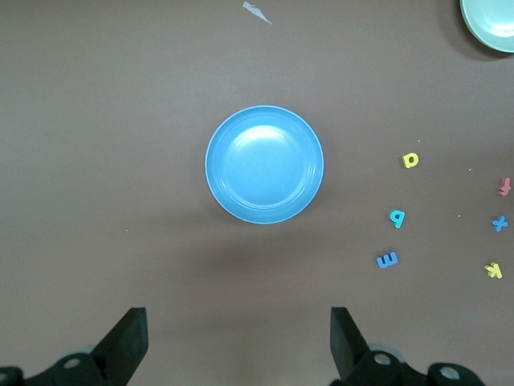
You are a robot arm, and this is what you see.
How far away along the pointing direction is the blue plate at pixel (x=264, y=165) from the gripper fingertips? A rough figure will do.
15 in

the move, not forward, that aims the claw at the blue plate? A rough figure will do.
1 in to the right, 3 in up

